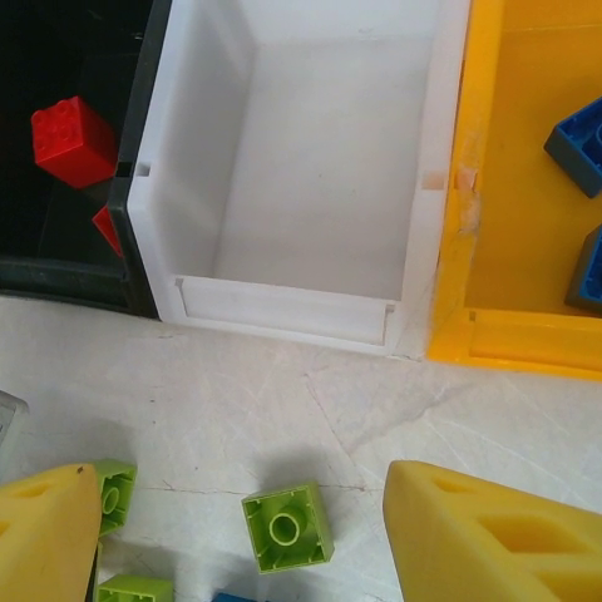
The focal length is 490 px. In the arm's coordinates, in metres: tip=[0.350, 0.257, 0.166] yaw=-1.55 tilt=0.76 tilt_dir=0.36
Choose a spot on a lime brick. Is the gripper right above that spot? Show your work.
Lime brick: pixel (286, 527)
Where the gripper would land: (337, 449)
Gap right in the image ≈ -0.023 m
Gap up in the image ≈ -0.033 m
Image right, in the arm's axes = (cos(yaw), sin(yaw)) = (cos(-1.55), sin(-1.55)) = (0.021, -1.000)
Image up, in the arm's axes = (-sin(yaw), cos(yaw)) = (1.000, 0.021)
Move = gap right * image right + gap up * image up = -0.023 * (0.021, -1.000) + (-0.033) * (1.000, 0.021) = (-0.033, 0.022) m
Goal = tip + move = (0.350, 0.257) + (-0.033, 0.022) = (0.317, 0.279) m
Distance to move = sqrt((-0.033)^2 + 0.022^2) = 0.040 m
Lined up (within 0.02 m)? 0.040 >= 0.02, so no
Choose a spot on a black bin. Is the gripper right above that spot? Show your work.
Black bin: pixel (50, 270)
Where the gripper would land: (337, 449)
Gap right in the image ≈ -0.134 m
Gap up in the image ≈ 0.091 m
Image right, in the arm's axes = (cos(yaw), sin(yaw)) = (cos(-1.55), sin(-1.55)) = (0.021, -1.000)
Image up, in the arm's axes = (-sin(yaw), cos(yaw)) = (1.000, 0.021)
Move = gap right * image right + gap up * image up = -0.134 * (0.021, -1.000) + 0.091 * (1.000, 0.021) = (0.088, 0.136) m
Goal = tip + move = (0.350, 0.257) + (0.088, 0.136) = (0.438, 0.393) m
Distance to move = sqrt(0.088^2 + 0.136^2) = 0.162 m
Lined up (within 0.02 m)? 0.162 >= 0.02, so no
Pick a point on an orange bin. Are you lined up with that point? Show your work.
Orange bin: pixel (539, 345)
Where the gripper would land: (337, 449)
Gap right in the image ≈ 0.081 m
Gap up in the image ≈ 0.038 m
Image right, in the arm's axes = (cos(yaw), sin(yaw)) = (cos(-1.55), sin(-1.55)) = (0.021, -1.000)
Image up, in the arm's axes = (-sin(yaw), cos(yaw)) = (1.000, 0.021)
Move = gap right * image right + gap up * image up = 0.081 * (0.021, -1.000) + 0.038 * (1.000, 0.021) = (0.040, -0.080) m
Goal = tip + move = (0.350, 0.257) + (0.040, -0.080) = (0.390, 0.177) m
Distance to move = sqrt(0.040^2 + (-0.080)^2) = 0.089 m
Lined up (within 0.02 m)? 0.089 >= 0.02, so no
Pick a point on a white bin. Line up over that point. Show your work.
White bin: pixel (276, 320)
Where the gripper would land: (337, 449)
Gap right in the image ≈ -0.018 m
Gap up in the image ≈ 0.056 m
Image right, in the arm's axes = (cos(yaw), sin(yaw)) = (cos(-1.55), sin(-1.55)) = (0.021, -1.000)
Image up, in the arm's axes = (-sin(yaw), cos(yaw)) = (1.000, 0.021)
Move = gap right * image right + gap up * image up = -0.018 * (0.021, -1.000) + 0.056 * (1.000, 0.021) = (0.056, 0.019) m
Goal = tip + move = (0.350, 0.257) + (0.056, 0.019) = (0.406, 0.276) m
Distance to move = sqrt(0.056^2 + 0.019^2) = 0.059 m
Lined up already (within 0.02 m)? 0.059 >= 0.02, so no
